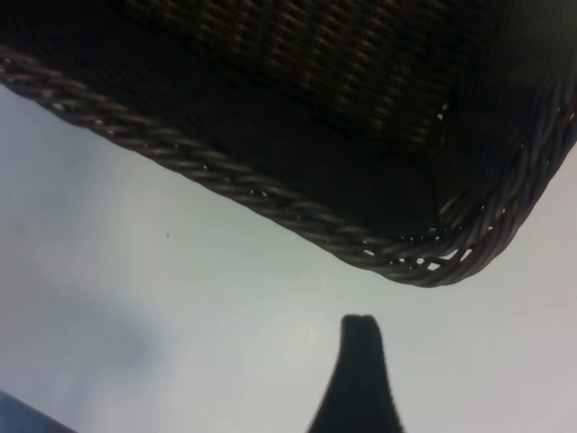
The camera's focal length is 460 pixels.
**What depth does the camera see the spot at pixel (247,309) at? Round it. Reply in plain English.**
The photo places the spot at pixel (247,309) at a depth of 12 inches.

**Work out which of the spot at pixel (529,358) and the spot at pixel (22,247) is closer to the camera. Reply in plain English.**
In the depth comparison of the spot at pixel (529,358) and the spot at pixel (22,247), the closer one is the spot at pixel (529,358).

**Of the spot at pixel (561,280) and the spot at pixel (76,396), which lies nearer to the camera? Reply in plain English.**
Between the spot at pixel (561,280) and the spot at pixel (76,396), the one more in the foreground is the spot at pixel (561,280).

**the spot at pixel (50,242) further than 6.4 inches from cam**
Yes

**Find the depth of the spot at pixel (319,304). Round it. Reply in plain English.**
Seen from the camera, the spot at pixel (319,304) lies at a depth of 12 inches.

**Distance from the spot at pixel (22,247) to the spot at pixel (50,242)? Round it. Reply in plain English.**
Taking depth into account, the spot at pixel (50,242) and the spot at pixel (22,247) are 1 inch apart.

**need distance the spot at pixel (76,396) to the spot at pixel (561,280)
Round it. Reply in plain English.**
The 3D distance between the spot at pixel (76,396) and the spot at pixel (561,280) comes to 13 inches.

